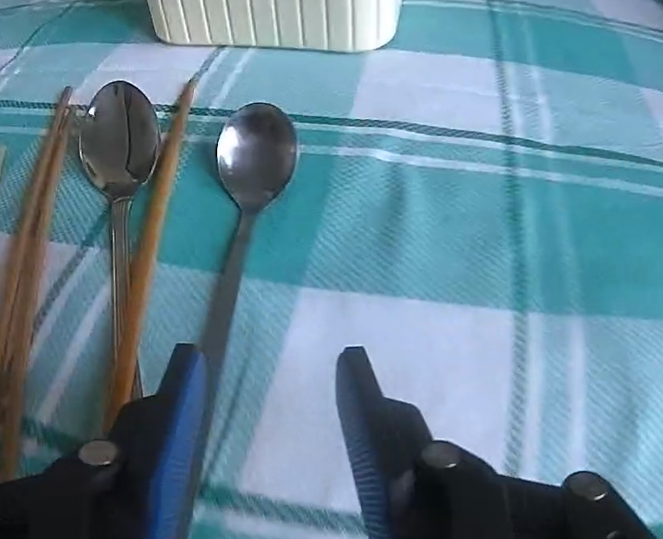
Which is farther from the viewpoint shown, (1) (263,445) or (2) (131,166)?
(2) (131,166)

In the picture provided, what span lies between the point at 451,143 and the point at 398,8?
0.371 feet

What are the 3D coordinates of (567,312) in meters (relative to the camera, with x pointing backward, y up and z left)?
(-0.172, -0.017, -0.088)

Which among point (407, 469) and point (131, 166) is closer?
point (407, 469)

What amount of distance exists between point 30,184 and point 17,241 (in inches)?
1.62

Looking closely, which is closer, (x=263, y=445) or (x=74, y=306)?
(x=263, y=445)

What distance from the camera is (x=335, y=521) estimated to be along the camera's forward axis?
0.435 ft

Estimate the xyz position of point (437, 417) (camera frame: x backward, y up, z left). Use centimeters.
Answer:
(-15.2, -4.7, -3.4)

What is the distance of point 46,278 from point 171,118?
0.109m

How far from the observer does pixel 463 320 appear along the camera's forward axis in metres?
0.172

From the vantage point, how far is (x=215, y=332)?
6.70 inches

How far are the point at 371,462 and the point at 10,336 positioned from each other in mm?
153

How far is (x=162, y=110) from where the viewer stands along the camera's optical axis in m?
0.250

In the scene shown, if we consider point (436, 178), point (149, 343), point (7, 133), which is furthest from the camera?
point (7, 133)

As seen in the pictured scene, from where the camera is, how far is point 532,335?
16.7cm

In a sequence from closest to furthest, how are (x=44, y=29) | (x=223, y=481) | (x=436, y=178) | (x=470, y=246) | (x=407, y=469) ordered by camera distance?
(x=407, y=469) < (x=223, y=481) < (x=470, y=246) < (x=436, y=178) < (x=44, y=29)

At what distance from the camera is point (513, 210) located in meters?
0.202

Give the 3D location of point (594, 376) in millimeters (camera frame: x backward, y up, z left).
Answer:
(-156, -39, -93)

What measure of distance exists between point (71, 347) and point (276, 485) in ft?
0.294

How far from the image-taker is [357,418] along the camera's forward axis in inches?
3.88

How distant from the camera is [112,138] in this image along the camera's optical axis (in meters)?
0.211

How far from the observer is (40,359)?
0.526 ft

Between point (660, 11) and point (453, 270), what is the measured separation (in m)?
0.375
